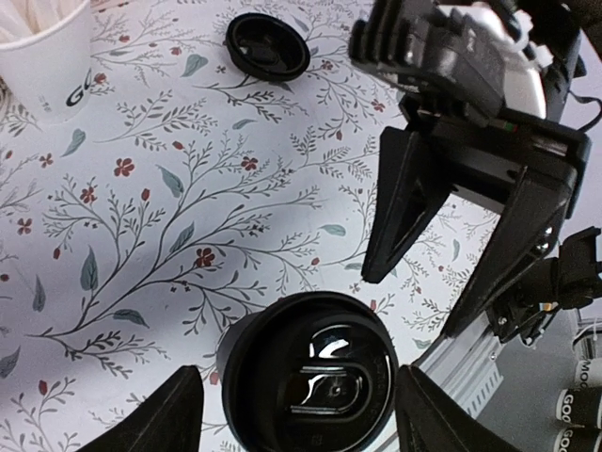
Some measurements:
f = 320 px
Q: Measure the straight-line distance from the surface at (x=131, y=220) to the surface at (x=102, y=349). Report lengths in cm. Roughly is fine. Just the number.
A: 10
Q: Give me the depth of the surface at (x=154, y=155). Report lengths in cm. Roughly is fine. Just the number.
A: 24
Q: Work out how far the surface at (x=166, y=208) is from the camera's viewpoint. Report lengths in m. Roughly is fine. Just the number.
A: 0.23
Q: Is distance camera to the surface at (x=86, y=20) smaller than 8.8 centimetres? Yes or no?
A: No.
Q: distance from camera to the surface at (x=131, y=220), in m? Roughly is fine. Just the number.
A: 0.22
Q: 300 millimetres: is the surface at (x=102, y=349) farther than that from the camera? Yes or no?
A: No.
